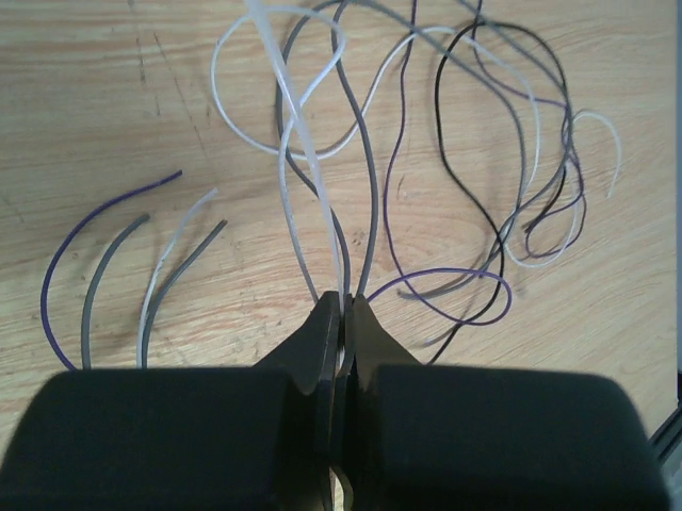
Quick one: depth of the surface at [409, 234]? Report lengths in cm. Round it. 26 centimeters
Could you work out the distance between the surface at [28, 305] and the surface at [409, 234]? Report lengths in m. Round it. 0.19 meters
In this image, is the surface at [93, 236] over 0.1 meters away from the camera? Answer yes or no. Yes
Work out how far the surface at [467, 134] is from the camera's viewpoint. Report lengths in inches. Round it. 11 inches
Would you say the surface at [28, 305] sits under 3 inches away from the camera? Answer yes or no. No
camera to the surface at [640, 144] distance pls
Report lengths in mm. 404 millimeters
